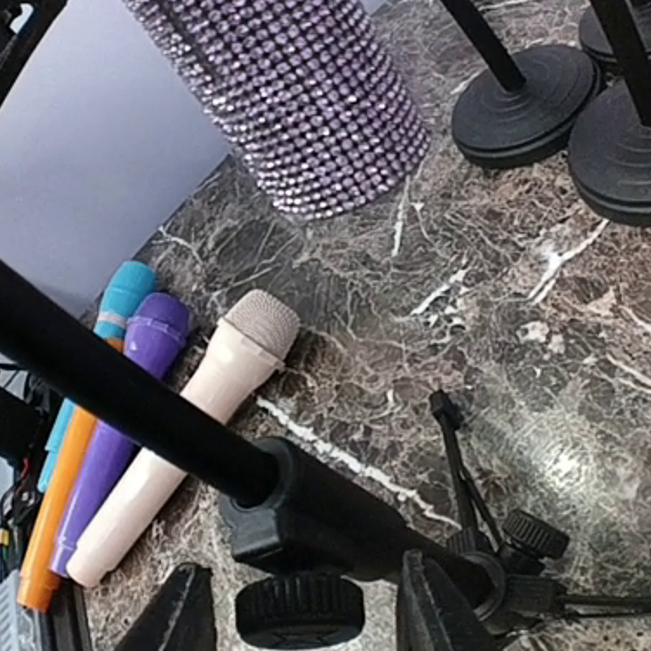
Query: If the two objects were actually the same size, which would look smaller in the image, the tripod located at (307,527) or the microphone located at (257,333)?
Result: the microphone
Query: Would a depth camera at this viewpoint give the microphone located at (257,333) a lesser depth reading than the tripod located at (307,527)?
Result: no
